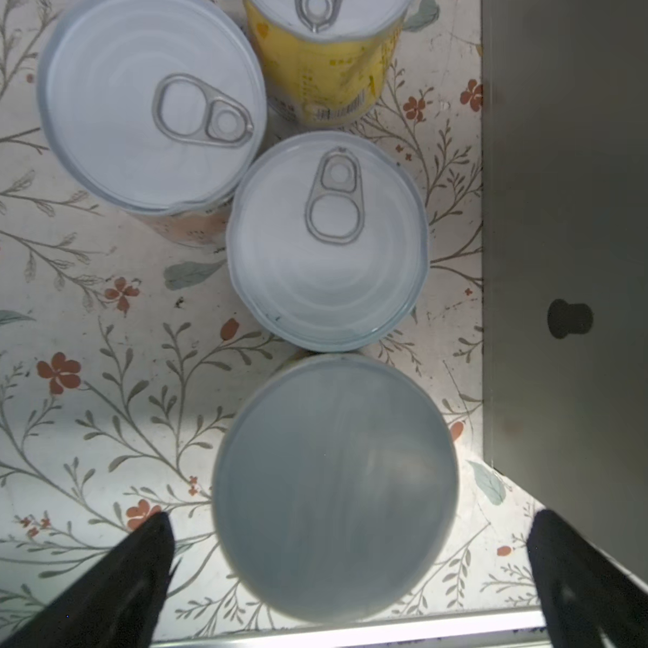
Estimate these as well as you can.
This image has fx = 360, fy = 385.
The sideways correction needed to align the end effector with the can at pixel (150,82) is 0.068 metres left.
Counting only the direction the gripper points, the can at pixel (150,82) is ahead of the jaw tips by 0.087 metres.
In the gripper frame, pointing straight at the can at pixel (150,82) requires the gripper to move up.
